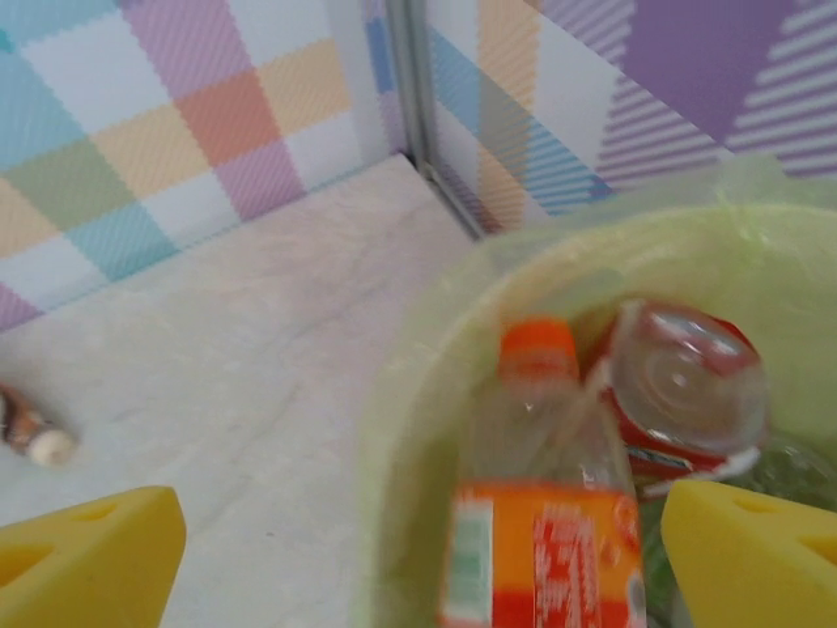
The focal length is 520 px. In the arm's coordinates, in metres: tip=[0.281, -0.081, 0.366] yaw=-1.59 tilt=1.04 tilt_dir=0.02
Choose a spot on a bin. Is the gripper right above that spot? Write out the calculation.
Bin: at (432, 352)
Spot straight below the gripper: (459, 618)
Offset right in the picture ≈ 0.000 m
Offset up in the picture ≈ 0.065 m
Picture right, in the arm's axes = (cos(yaw), sin(yaw)) = (cos(-1.59), sin(-1.59)) = (-0.019, -1.000)
Picture up, in the arm's axes = (-sin(yaw), cos(yaw)) = (1.000, -0.019)
Move = offset right · picture right + offset up · picture up = 0.000 · (-0.019, -1.000) + 0.065 · (1.000, -0.019) = (0.065, -0.001) m
New position = tip + move = (0.281, -0.081) + (0.065, -0.001) = (0.346, -0.082) m
Distance to move = √(0.065² + (-0.001)²) = 0.065 m
Lined up (within 0.02 m)? 0.065 ≥ 0.02, so no
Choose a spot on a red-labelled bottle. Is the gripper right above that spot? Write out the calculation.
Red-labelled bottle: at (687, 394)
Spot straight below the gripper: (459, 618)
Offset right in the picture ≈ 0.098 m
Offset up in the picture ≈ 0.062 m
Picture right, in the arm's axes = (cos(yaw), sin(yaw)) = (cos(-1.59), sin(-1.59)) = (-0.019, -1.000)
Picture up, in the arm's axes = (-sin(yaw), cos(yaw)) = (1.000, -0.019)
Move = offset right · picture right + offset up · picture up = 0.098 · (-0.019, -1.000) + 0.062 · (1.000, -0.019) = (0.060, -0.099) m
New position = tip + move = (0.281, -0.081) + (0.060, -0.099) = (0.341, -0.180) m
Distance to move = √(0.060² + (-0.099)²) = 0.116 m
Lined up (within 0.02 m)? 0.116 ≥ 0.02, so no
